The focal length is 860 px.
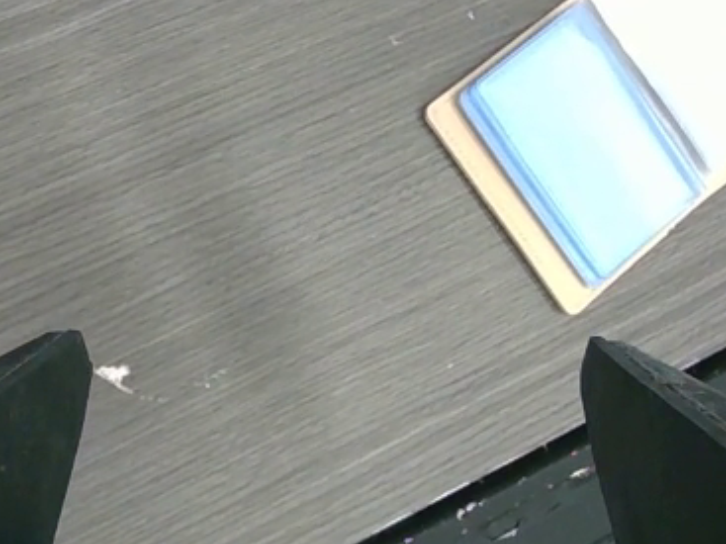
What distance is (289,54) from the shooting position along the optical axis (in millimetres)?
325

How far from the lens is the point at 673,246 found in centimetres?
36.7

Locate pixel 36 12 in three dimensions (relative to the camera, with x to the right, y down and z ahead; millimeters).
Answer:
(-118, -94, 303)

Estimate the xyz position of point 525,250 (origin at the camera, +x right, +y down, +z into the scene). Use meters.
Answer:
(0.065, -0.009, 0.344)

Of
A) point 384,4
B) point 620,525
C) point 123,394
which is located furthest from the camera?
point 384,4

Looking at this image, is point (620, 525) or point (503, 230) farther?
point (503, 230)

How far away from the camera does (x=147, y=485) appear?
0.316 meters

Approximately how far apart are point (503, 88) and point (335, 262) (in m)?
0.095

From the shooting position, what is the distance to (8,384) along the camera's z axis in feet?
0.378

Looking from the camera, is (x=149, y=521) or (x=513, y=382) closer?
(x=149, y=521)

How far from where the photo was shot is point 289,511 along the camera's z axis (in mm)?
329

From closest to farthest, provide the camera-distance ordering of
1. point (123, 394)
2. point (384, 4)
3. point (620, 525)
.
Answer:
point (620, 525) < point (123, 394) < point (384, 4)

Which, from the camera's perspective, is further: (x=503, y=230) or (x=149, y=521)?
(x=503, y=230)

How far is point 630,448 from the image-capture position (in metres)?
0.127

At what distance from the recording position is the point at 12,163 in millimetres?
302

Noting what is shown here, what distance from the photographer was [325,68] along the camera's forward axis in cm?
32.8

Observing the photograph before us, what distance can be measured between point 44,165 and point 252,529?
0.156 metres

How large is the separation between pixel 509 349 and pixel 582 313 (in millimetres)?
36

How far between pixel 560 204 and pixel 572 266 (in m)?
0.026

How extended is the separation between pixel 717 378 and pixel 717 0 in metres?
0.159

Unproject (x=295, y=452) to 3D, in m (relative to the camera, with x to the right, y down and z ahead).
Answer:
(-0.026, 0.069, 0.329)

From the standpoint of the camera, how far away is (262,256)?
1.062 feet

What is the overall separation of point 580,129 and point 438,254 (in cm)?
7.6
